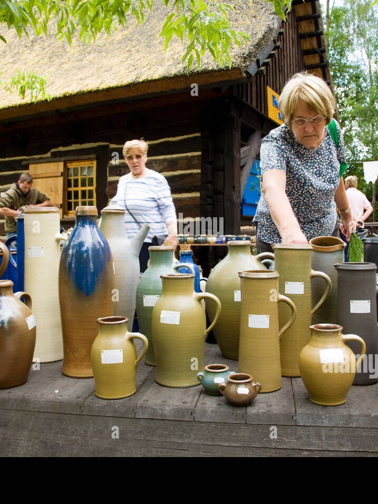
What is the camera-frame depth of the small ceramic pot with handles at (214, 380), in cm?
143.7
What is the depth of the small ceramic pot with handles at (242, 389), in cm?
133.0
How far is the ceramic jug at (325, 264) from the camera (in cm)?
167.5
